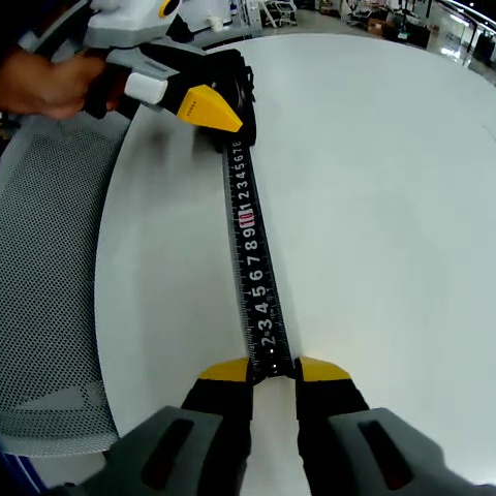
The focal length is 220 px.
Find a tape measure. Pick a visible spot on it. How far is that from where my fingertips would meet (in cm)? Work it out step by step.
Where the fingertips would meet: pixel (282, 355), depth ≈ 12.5 cm
Tape measure: pixel (271, 361), depth ≈ 11.3 cm
Ahead = object depth − fingertip depth = 11.3 − 12.5 = -1.2 cm
Right of the fingertips ≈ -0.7 cm
Down from the fingertips ≈ -0.2 cm
Total distance = √(ahead² + right² + down²) = √((-1.2)² + (-0.7)² + (-0.2)²) = 1.4 cm
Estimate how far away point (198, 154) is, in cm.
18.9
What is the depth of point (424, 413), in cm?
10.2
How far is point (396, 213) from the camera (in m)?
0.15
